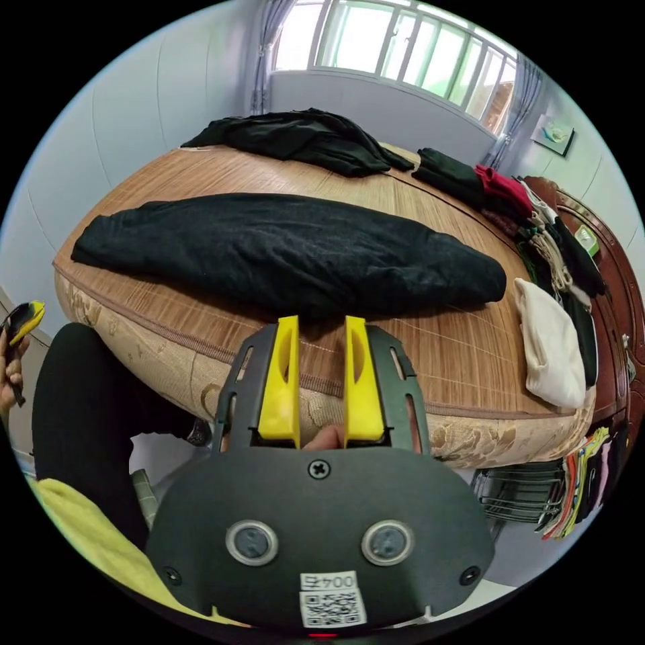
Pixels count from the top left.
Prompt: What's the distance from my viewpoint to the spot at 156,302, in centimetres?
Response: Approx. 21.8 cm

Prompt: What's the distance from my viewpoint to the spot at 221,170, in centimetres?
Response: Approx. 44.0 cm

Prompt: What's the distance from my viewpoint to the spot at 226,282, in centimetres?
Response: Approx. 20.5 cm

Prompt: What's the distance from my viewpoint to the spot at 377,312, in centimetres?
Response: Approx. 26.0 cm

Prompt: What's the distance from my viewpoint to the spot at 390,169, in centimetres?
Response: Approx. 56.4 cm

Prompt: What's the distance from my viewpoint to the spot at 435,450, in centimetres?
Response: Approx. 20.1 cm

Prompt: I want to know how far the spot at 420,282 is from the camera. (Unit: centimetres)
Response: Approx. 24.8 cm

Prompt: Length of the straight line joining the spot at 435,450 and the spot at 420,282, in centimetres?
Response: Approx. 24.1 cm

